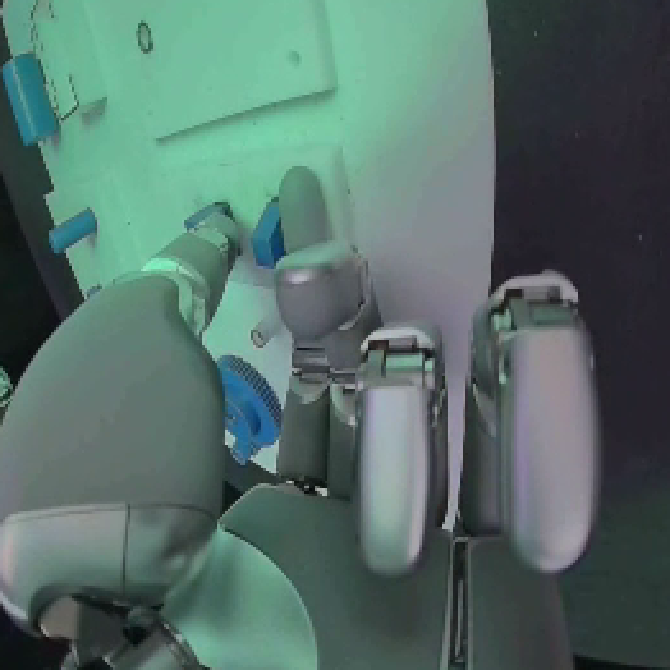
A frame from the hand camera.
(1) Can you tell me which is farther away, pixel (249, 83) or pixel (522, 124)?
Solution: pixel (249, 83)
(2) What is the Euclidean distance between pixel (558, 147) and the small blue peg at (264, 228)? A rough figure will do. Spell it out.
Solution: one hundred four millimetres
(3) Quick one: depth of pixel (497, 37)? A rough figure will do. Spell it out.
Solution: eighty-one millimetres
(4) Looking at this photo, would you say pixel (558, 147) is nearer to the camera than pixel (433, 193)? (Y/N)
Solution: Y
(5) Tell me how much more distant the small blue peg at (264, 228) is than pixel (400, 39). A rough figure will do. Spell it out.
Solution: thirty-four millimetres
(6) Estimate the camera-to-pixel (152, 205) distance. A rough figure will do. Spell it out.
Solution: one hundred eighty-six millimetres
